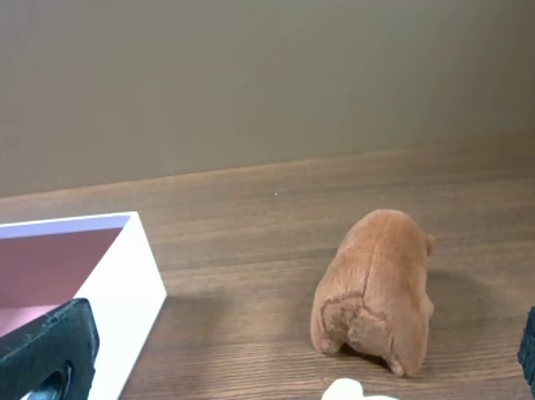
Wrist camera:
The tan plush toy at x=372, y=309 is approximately 79 millimetres in width.
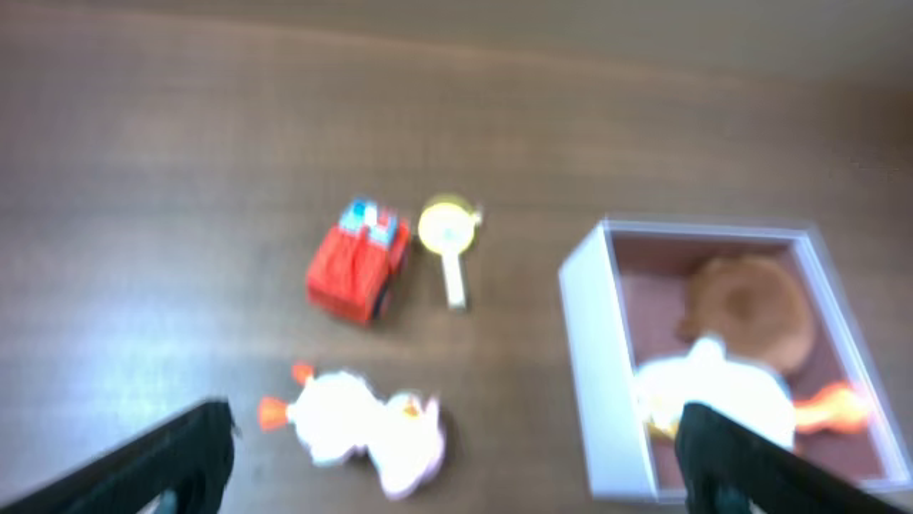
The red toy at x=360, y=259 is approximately 58 millimetres in width.
